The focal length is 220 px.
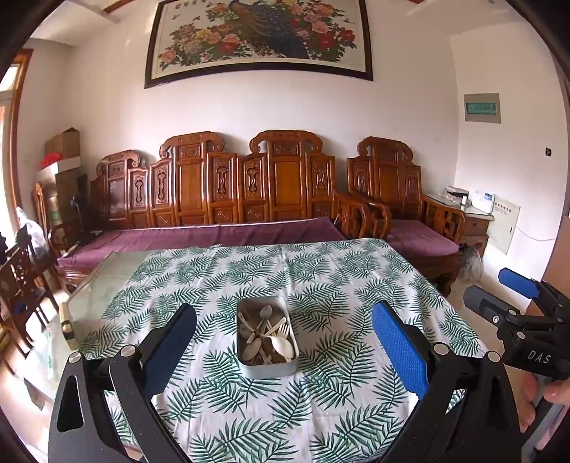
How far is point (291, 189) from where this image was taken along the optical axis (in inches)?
60.07

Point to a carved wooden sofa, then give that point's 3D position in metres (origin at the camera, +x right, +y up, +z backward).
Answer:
(228,199), at (-0.398, 0.302, -1.500)

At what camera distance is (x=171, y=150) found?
4.540 ft

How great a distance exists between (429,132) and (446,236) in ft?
3.238

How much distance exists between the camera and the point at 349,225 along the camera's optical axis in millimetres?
1254

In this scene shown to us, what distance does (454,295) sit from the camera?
1258mm

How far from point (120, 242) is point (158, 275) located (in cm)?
85.8

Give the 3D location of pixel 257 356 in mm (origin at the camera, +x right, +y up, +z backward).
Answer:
(-60, -248, -430)

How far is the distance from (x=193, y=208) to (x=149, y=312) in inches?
43.14

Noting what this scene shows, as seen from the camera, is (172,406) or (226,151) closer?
(172,406)

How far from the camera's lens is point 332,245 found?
0.936 metres

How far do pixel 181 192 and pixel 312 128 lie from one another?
1075 millimetres

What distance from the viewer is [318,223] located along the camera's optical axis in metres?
1.472

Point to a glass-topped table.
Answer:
(107, 281)

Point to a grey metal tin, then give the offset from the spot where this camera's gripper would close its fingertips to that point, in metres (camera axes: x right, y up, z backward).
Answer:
(266, 367), offset (-0.034, -0.199, -0.232)

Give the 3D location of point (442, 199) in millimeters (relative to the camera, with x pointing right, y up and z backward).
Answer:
(1370, 373, -1517)

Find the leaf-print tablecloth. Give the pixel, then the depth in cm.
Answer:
(321, 285), 68.4 cm

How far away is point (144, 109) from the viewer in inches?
48.69

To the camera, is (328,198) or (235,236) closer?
(235,236)

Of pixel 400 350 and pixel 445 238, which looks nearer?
pixel 400 350

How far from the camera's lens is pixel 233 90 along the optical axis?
50.86 inches
